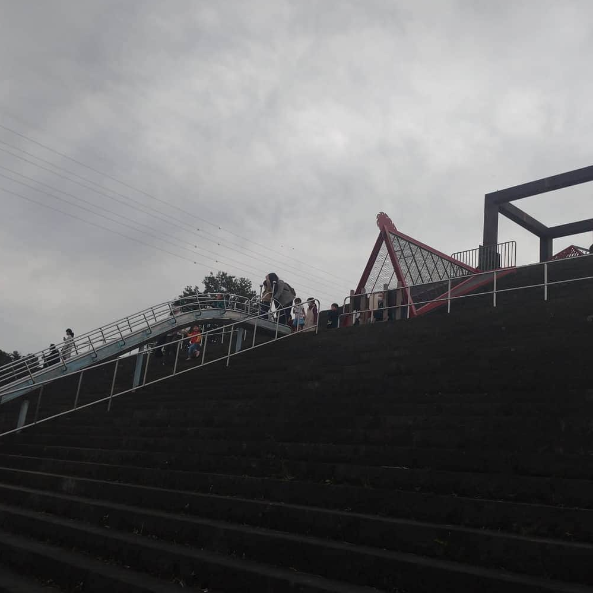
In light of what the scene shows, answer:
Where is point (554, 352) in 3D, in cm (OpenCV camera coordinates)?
(321, 70, 740)

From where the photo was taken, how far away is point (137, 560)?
464 centimetres

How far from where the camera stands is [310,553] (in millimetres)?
4055

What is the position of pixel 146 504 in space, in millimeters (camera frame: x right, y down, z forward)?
(-1437, 1997, 5687)

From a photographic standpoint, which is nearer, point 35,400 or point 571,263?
point 35,400

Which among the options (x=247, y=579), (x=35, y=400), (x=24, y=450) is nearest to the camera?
(x=247, y=579)

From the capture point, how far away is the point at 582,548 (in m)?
3.29

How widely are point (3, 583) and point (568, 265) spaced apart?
14272 millimetres

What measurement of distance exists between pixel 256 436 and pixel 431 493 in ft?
9.29

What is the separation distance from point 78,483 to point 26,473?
1.36 m

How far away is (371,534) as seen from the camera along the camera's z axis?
413 centimetres

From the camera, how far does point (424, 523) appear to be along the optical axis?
13.3 feet

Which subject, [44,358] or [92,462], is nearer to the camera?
[92,462]

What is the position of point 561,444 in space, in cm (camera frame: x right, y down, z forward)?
(207, 116, 463)

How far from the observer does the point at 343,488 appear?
476 cm

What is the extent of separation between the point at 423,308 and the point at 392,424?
9444mm

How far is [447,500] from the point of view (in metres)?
4.16

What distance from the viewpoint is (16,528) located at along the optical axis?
19.6 ft

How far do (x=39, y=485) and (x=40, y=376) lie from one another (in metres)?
6.91

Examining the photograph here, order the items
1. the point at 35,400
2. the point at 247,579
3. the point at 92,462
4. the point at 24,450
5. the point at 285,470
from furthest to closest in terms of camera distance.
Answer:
1. the point at 35,400
2. the point at 24,450
3. the point at 92,462
4. the point at 285,470
5. the point at 247,579

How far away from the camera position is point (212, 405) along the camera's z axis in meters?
9.00

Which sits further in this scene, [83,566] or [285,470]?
[285,470]

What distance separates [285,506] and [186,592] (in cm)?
101
